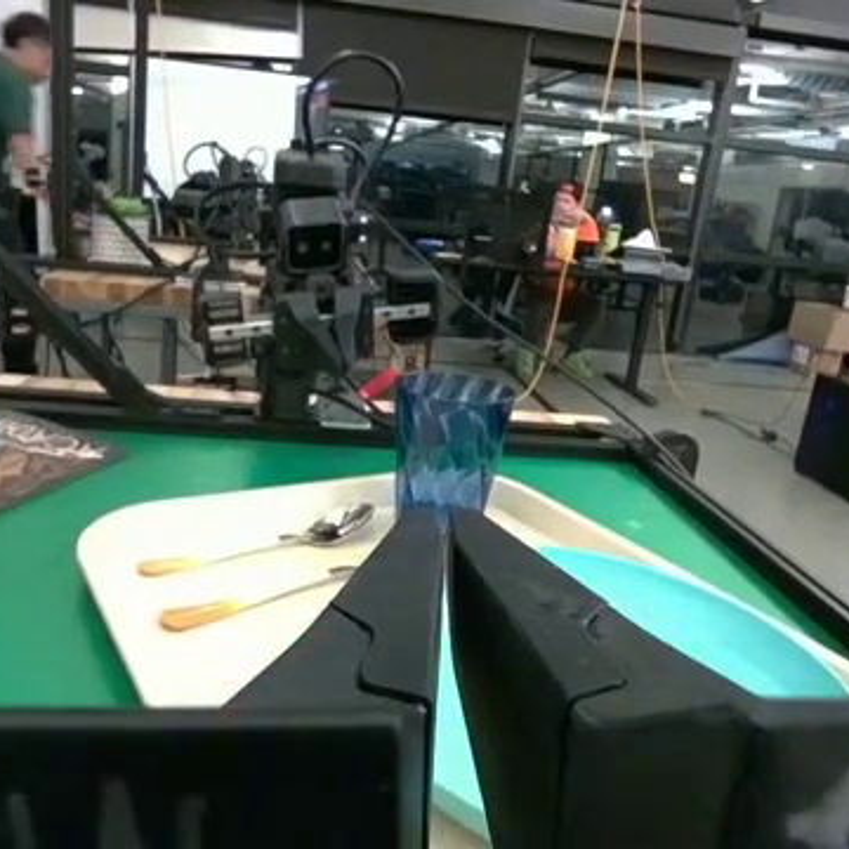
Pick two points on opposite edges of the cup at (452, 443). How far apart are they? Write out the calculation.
Physical size ≈ 7.5 cm
Endpoints: (397, 443), (501, 443)
Apparent size = 501 - 397 = 104 px
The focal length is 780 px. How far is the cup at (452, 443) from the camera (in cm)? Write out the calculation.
Depth = focal length × physical size / apparent size = 780 × 7.5 / 104 = 56.2 cm
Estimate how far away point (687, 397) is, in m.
4.80
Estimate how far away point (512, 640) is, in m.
0.07
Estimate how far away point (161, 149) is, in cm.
430.2
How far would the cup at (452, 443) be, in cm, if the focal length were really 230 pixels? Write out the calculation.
Depth = focal length × physical size / apparent size = 230 × 7.5 / 104 = 16.6 cm
